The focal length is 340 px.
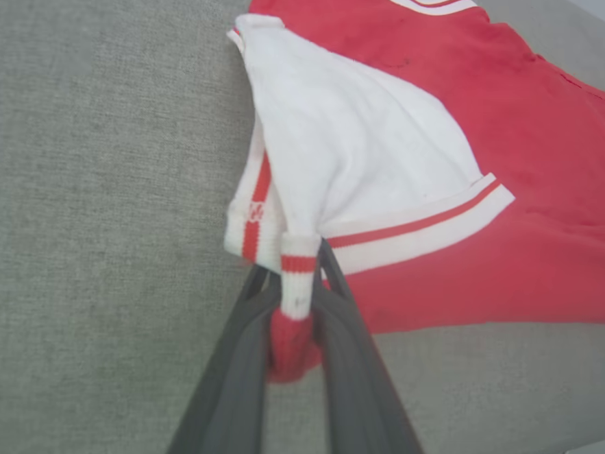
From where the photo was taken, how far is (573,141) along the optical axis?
264 millimetres

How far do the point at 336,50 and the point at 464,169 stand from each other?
0.353 ft

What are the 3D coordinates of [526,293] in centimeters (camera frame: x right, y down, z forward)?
(14.4, 4.3, 21.3)

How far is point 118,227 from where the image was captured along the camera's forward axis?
151 mm

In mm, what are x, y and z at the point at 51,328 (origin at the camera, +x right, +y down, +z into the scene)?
(-103, 42, 137)

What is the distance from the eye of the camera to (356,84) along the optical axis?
171 mm

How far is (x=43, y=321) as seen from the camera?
136mm

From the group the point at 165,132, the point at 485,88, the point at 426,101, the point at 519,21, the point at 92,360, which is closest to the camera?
the point at 92,360

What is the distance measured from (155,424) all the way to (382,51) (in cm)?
24.1

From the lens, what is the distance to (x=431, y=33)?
0.758 ft

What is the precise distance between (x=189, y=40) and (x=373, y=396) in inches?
7.77

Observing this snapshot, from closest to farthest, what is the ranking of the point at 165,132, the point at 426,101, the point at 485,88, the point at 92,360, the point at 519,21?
1. the point at 92,360
2. the point at 165,132
3. the point at 426,101
4. the point at 485,88
5. the point at 519,21

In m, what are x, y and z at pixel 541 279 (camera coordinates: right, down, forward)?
(0.156, 0.034, 0.215)

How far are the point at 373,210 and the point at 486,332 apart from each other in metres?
0.12

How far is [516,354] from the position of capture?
21.6 cm

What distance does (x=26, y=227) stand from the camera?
0.14m

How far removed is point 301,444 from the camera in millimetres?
165

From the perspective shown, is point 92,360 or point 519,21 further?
point 519,21

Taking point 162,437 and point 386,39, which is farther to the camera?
point 386,39

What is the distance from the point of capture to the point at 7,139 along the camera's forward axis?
145mm

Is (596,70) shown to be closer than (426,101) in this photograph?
No

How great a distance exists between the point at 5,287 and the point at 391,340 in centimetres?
18.2

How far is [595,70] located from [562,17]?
70mm
